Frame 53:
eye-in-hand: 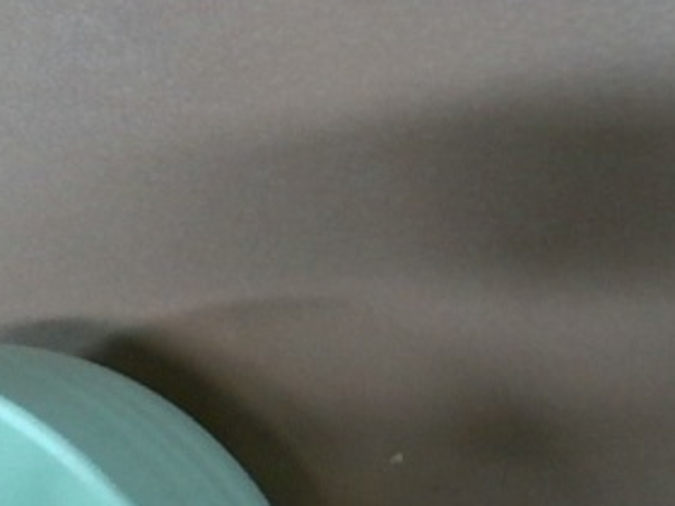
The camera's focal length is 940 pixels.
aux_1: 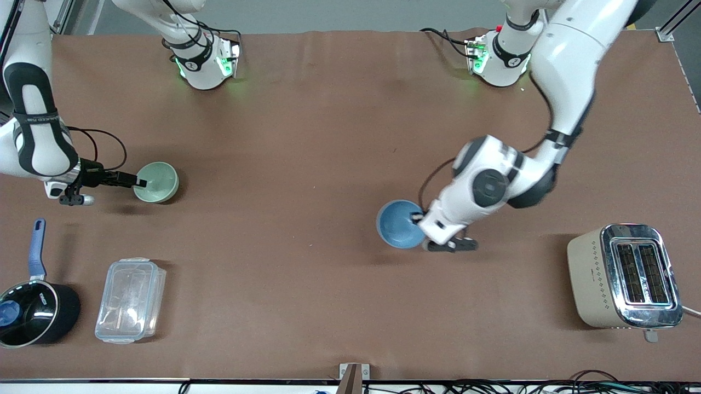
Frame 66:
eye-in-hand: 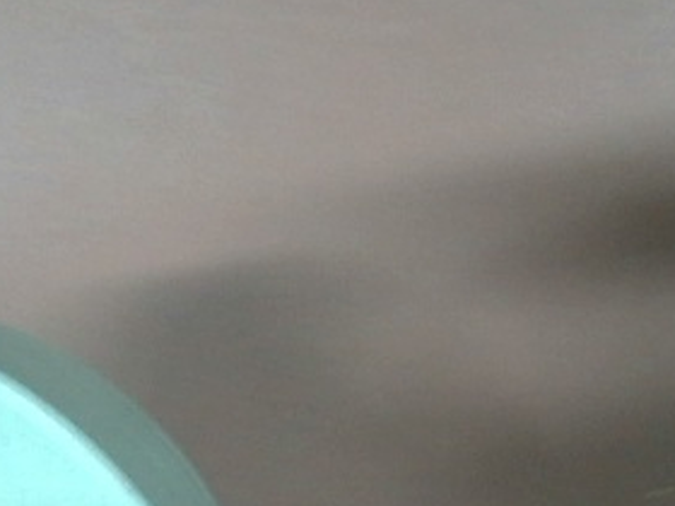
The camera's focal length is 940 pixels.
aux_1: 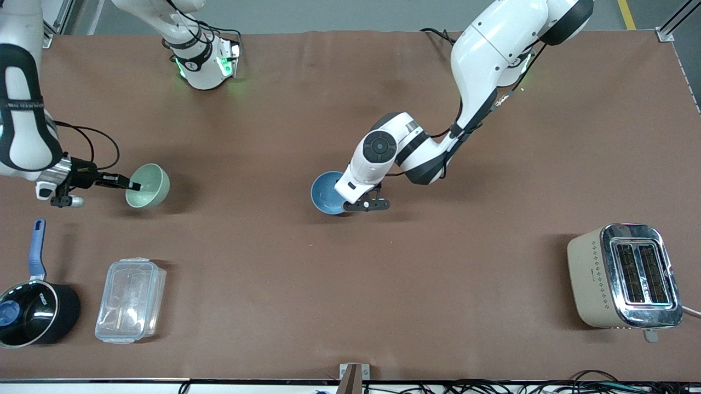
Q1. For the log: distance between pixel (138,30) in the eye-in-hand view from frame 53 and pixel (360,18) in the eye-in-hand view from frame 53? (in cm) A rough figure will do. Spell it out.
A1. Five centimetres

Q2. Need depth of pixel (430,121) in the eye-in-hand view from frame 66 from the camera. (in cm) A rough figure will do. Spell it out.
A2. Twenty-two centimetres

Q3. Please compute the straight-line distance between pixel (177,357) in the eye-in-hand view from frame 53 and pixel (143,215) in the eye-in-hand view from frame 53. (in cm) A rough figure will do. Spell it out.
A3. Three centimetres

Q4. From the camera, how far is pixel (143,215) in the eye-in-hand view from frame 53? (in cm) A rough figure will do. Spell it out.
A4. Nineteen centimetres

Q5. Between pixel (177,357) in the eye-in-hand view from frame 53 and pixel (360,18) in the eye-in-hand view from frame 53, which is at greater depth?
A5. Pixel (177,357) in the eye-in-hand view from frame 53

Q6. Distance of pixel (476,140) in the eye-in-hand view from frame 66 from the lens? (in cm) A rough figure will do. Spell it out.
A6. Twenty-two centimetres

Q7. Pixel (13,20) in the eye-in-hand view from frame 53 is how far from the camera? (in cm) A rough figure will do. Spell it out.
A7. Nineteen centimetres

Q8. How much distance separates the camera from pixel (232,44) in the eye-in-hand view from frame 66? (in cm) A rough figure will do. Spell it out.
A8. Twenty-four centimetres

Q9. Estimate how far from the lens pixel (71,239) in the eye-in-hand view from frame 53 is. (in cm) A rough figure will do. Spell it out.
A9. Twenty centimetres

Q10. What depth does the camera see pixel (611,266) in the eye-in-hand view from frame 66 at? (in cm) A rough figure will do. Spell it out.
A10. Twenty-one centimetres

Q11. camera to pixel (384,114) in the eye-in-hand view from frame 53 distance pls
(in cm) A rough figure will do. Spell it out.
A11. Sixteen centimetres

